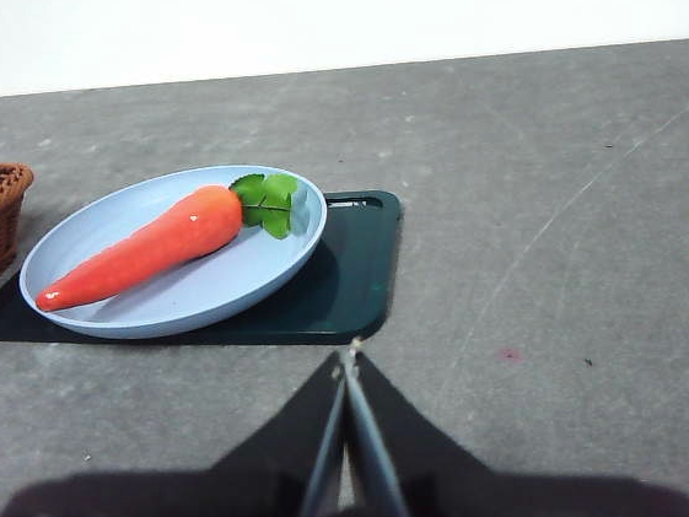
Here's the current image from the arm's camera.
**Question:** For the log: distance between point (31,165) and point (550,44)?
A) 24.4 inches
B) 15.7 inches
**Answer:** A)

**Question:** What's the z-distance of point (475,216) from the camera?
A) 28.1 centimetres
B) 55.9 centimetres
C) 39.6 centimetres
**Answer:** C)

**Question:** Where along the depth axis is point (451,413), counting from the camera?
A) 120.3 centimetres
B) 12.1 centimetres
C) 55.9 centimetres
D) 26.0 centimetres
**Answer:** D)

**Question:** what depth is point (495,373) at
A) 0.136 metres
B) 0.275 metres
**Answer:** B)

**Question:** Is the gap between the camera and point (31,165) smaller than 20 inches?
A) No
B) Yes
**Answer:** A)

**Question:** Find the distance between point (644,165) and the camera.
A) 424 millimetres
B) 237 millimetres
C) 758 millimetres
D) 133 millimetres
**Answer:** A)

